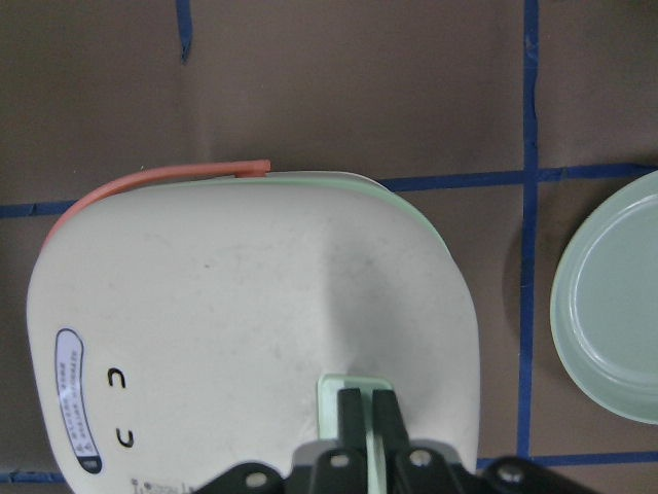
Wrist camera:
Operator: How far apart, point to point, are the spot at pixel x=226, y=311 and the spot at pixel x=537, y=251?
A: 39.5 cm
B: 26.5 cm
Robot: B
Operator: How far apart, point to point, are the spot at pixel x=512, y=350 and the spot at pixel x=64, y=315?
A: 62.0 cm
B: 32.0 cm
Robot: B
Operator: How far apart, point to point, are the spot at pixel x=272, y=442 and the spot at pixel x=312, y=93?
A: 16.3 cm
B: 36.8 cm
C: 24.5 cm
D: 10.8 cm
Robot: C
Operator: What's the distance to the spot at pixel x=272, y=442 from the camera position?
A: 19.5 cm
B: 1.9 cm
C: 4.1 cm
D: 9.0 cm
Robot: A
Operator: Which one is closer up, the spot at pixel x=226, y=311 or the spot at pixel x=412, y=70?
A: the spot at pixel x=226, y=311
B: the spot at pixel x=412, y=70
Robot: A
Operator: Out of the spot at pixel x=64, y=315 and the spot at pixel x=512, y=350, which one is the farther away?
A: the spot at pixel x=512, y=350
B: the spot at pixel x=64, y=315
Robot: A
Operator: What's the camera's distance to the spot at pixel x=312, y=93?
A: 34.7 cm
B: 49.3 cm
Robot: A
